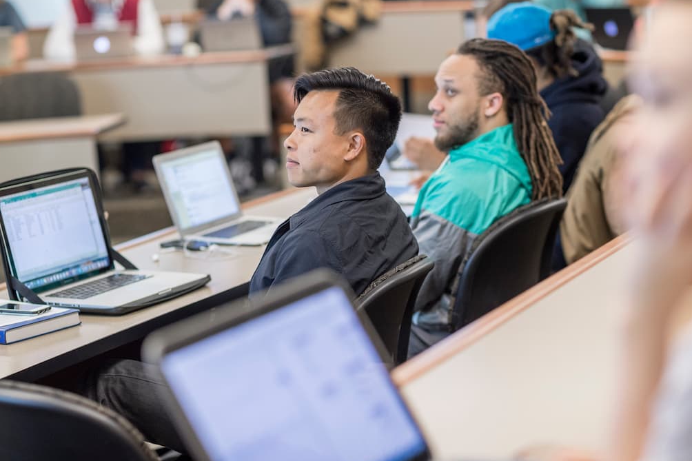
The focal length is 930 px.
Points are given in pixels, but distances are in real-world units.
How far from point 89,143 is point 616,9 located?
2.79 m

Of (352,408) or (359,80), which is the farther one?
(359,80)

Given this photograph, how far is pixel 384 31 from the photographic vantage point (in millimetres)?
6934

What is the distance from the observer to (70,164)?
15.5ft

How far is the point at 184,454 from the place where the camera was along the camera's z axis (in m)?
2.08

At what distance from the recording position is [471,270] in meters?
2.19

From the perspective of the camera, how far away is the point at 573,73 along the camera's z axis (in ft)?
10.5

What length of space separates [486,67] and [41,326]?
56.5 inches

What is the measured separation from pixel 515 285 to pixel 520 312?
899 millimetres

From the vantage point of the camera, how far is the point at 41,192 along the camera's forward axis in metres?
2.23

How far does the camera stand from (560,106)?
3.18 m

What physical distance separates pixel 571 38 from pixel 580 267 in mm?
1767

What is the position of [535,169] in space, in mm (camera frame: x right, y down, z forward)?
(530, -169, 2575)

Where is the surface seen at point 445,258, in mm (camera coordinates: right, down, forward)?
(256, 71, 2377)

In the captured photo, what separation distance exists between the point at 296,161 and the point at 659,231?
1.62 m

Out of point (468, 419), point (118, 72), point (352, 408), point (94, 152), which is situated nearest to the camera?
point (352, 408)

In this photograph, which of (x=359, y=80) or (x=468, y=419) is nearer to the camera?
(x=468, y=419)

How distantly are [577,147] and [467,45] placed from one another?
2.18 ft

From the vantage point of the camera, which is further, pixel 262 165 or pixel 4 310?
pixel 262 165

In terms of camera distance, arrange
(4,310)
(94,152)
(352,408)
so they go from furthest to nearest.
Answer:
(94,152) > (4,310) > (352,408)

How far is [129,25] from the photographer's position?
6.31 meters

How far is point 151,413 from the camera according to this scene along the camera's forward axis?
200 cm

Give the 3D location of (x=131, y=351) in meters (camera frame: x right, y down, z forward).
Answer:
(-0.57, 0.32, 2.45)
